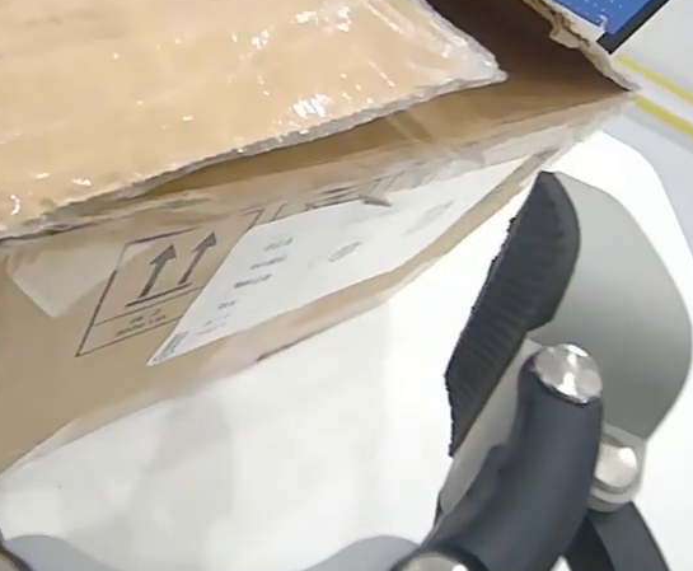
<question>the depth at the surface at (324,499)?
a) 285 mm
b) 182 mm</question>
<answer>a</answer>
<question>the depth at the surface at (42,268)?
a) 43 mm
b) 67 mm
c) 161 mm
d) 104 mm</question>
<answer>d</answer>
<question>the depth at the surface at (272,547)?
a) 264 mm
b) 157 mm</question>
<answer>a</answer>
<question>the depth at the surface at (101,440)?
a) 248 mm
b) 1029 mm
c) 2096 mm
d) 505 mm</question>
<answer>a</answer>
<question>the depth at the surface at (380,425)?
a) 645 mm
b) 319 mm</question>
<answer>b</answer>
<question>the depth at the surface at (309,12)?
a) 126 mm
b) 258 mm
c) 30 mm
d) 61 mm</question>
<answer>a</answer>
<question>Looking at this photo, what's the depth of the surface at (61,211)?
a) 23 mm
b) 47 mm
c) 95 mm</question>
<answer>c</answer>
